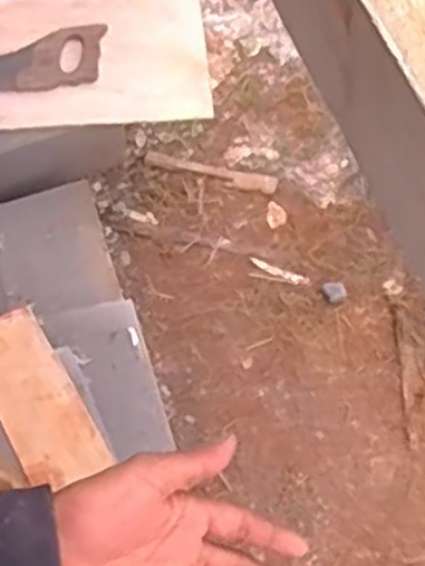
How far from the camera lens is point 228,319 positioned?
4.827 ft

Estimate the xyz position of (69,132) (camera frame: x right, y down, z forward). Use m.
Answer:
(-0.248, -0.261, 1.424)

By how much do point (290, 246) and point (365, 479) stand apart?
0.450 metres

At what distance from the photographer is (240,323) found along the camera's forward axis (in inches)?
57.81

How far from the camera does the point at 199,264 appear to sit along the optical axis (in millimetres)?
1522

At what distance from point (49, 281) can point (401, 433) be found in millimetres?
658

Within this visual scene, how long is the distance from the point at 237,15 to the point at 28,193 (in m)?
0.567

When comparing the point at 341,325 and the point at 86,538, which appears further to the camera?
the point at 341,325

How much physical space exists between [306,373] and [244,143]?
0.478 meters

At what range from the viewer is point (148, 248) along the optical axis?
1540 mm

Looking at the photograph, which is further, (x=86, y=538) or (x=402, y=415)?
(x=402, y=415)

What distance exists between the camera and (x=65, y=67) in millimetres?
1395

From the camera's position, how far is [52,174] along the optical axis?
4.967 ft

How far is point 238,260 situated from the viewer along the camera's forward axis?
152.8cm

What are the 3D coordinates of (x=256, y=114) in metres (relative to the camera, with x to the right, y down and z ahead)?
(0.087, -0.335, 1.634)

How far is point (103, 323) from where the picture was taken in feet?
4.021

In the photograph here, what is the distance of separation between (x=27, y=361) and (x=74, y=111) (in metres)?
0.533

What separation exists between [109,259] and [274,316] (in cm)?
31.3

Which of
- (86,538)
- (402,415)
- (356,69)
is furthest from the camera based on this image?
(402,415)

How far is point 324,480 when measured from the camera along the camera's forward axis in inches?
53.39

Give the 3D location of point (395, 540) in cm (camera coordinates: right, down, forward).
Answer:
(29.8, 42.1, 132.7)

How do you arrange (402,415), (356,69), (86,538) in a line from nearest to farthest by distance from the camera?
1. (86,538)
2. (356,69)
3. (402,415)

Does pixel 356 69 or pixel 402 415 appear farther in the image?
pixel 402 415
